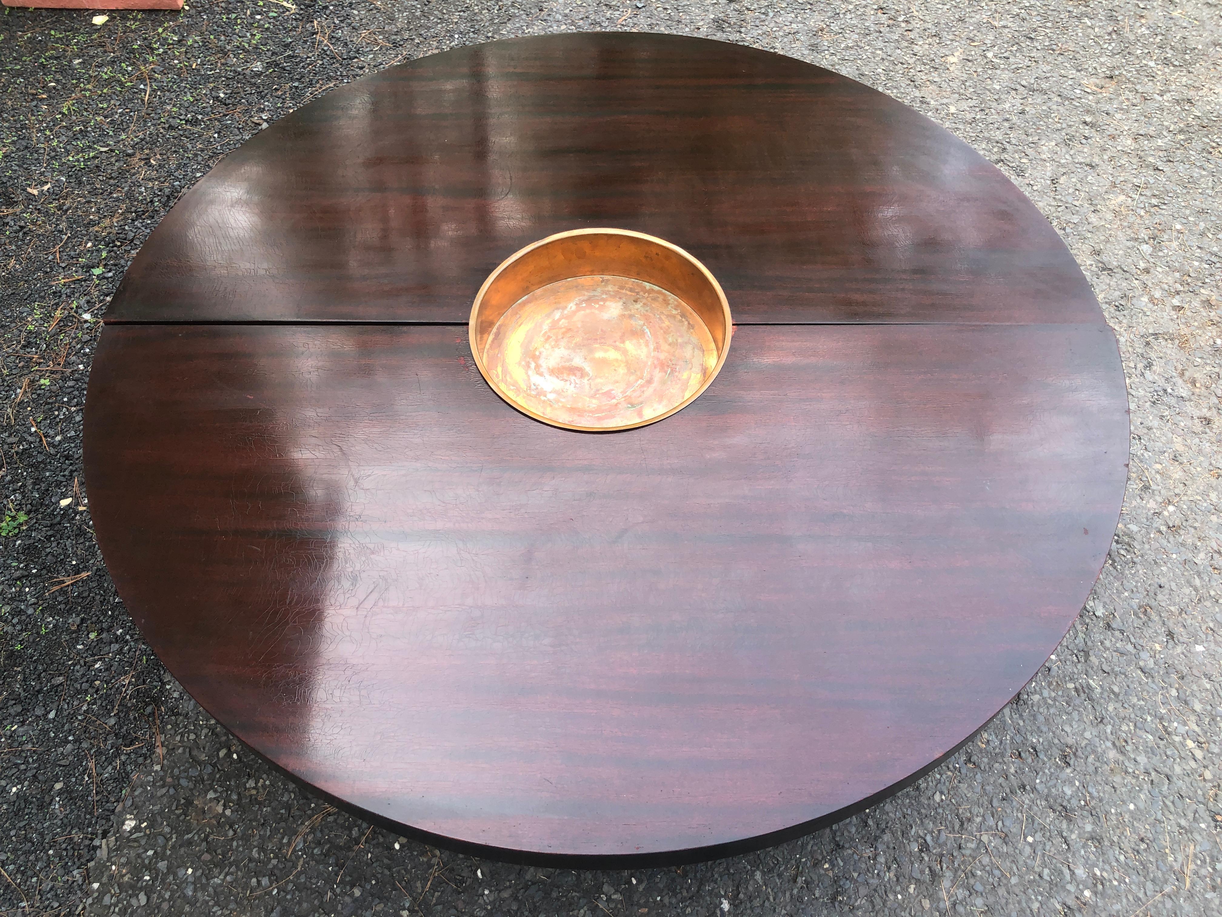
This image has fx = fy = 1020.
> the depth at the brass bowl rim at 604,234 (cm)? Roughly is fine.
It's about 127cm away.
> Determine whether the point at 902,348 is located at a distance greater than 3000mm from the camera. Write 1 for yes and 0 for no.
0
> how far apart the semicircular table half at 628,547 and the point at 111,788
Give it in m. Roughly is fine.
That's roughly 0.81m.
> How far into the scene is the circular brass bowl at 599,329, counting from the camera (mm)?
The depth is 1331mm.
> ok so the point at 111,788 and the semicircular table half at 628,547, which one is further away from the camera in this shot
The point at 111,788 lies farther out.
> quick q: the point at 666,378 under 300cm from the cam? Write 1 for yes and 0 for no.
1
